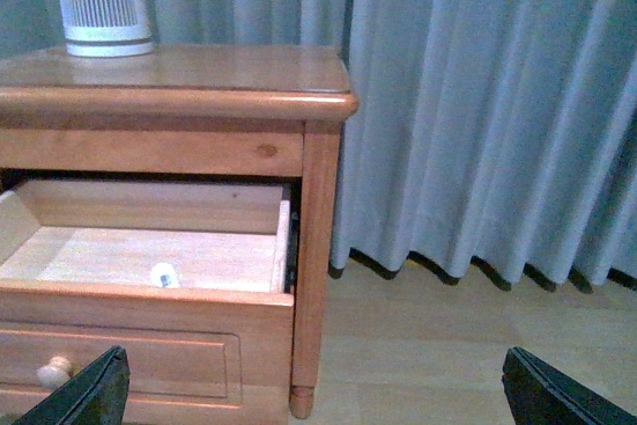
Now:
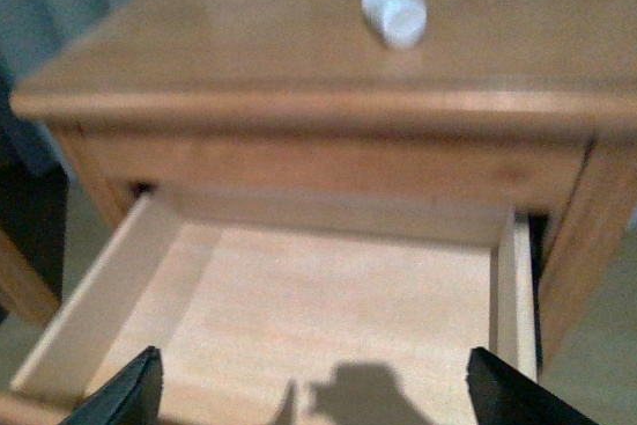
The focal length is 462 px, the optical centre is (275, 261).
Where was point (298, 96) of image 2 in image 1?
[133, 92]
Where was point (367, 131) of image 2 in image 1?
[178, 120]
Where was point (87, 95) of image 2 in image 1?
out of view
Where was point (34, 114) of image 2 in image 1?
out of view
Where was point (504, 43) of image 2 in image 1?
[259, 80]
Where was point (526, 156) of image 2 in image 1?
[273, 137]
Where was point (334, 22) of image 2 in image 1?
[163, 71]
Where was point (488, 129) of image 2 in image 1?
[247, 115]
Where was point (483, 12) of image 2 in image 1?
[253, 72]
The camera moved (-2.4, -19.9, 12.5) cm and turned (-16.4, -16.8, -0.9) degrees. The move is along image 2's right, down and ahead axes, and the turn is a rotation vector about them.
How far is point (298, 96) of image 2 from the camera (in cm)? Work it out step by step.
Same point in image 1: (133, 92)
Lens distortion: small
Corrected for the turn = (133, 92) rotated by (16.4, 16.8, 0.9) degrees = (267, -69)
Parallax in y = -69 - 96 = -165 px
Pixels from centre = -69 - 261 = -330 px
Depth = (focal length * move down - pixels from centre * move ahead) / parallax = (462 * (-19.9) - (-330) * 12.5) / (-165) = (-9193.8 - (-4125)) / (-165) = -5068.8 / (-165) = 30.7 cm
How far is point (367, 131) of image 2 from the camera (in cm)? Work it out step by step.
Same point in image 1: (178, 120)
Lens distortion: small
Corrected for the turn = (178, 120) rotated by (16.4, 16.8, 0.9) degrees = (316, -40)
Parallax in y = -40 - 131 = -171 px
Pixels from centre = -40 - 261 = -301 px
Depth = (focal length * move down - pixels from centre * move ahead) / parallax = (462 * (-19.9) - (-301) * 12.5) / (-171) = (-9193.8 - (-3762.5)) / (-171) = -5431.3 / (-171) = 31.8 cm
